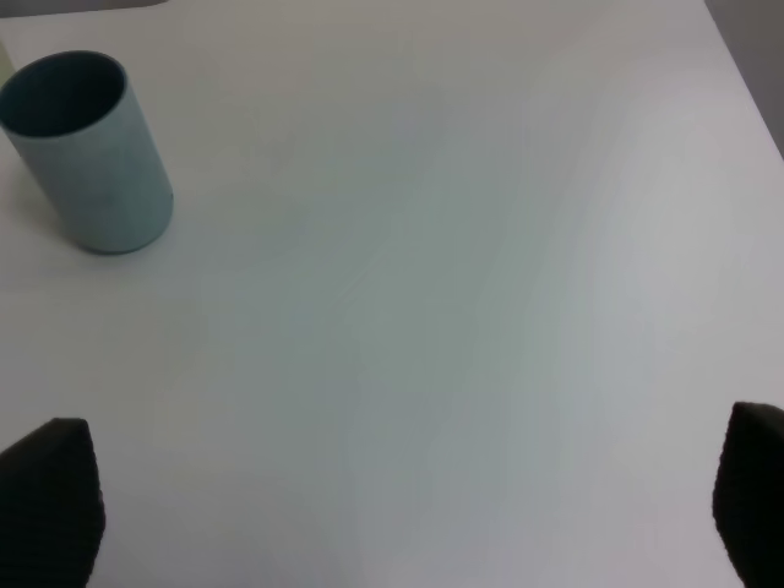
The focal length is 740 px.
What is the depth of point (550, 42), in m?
0.546
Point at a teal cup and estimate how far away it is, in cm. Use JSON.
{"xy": [88, 148], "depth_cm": 37.5}
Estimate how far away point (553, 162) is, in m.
0.473
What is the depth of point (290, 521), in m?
0.342
